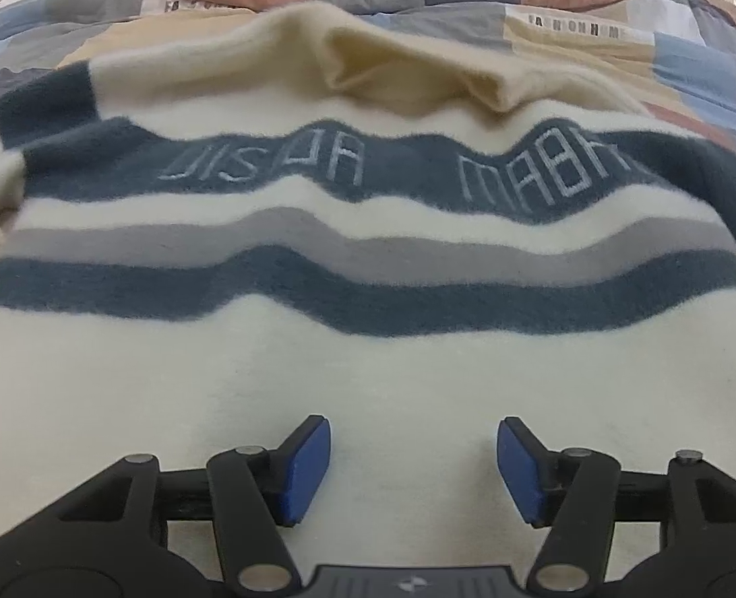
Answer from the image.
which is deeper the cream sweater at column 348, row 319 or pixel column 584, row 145 pixel column 584, row 145
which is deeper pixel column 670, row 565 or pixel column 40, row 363 pixel column 40, row 363
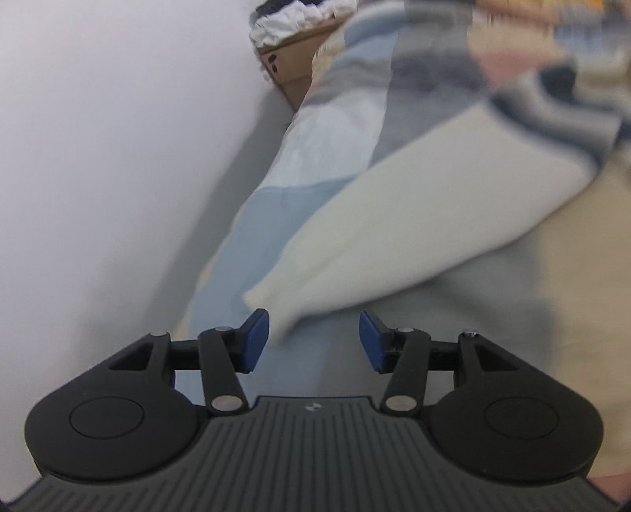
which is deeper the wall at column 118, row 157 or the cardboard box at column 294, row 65 the cardboard box
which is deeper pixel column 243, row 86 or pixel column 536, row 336 pixel column 243, row 86
